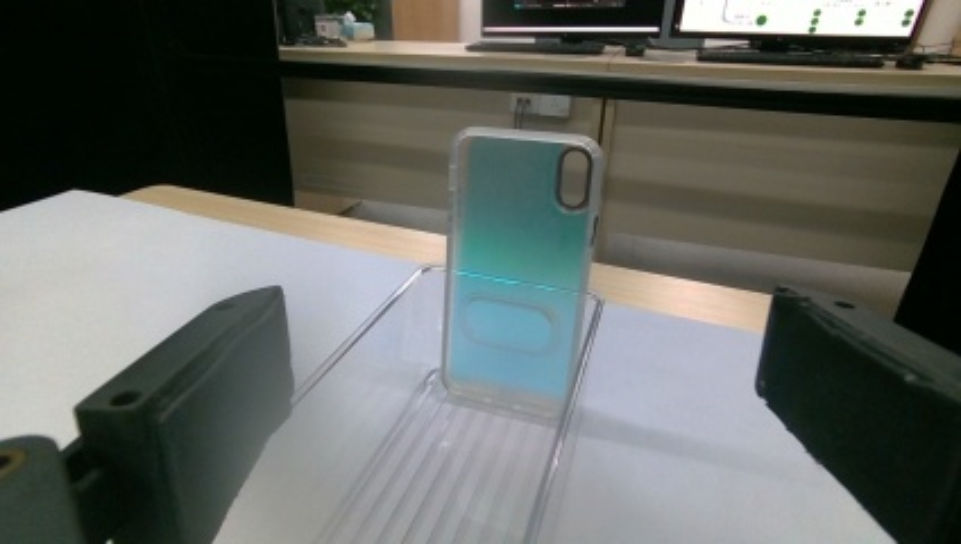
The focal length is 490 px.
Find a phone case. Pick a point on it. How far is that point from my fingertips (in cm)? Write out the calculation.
Where the fingertips would meet: pixel (518, 300), depth ≈ 11.2 cm
Phone case: pixel (524, 175), depth ≈ 23.4 cm
Forward = object depth − fingertip depth = 23.4 − 11.2 = 12.2 cm
Right of the fingertips ≈ 1.2 cm
Down from the fingertips ≈ -5.2 cm
Distance = √(forward² + right² + down²) = √(12.2² + 1.2² + (-5.2)²) = 13.3 cm
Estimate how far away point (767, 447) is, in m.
0.248
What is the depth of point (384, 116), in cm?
156.5
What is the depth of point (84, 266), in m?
0.420
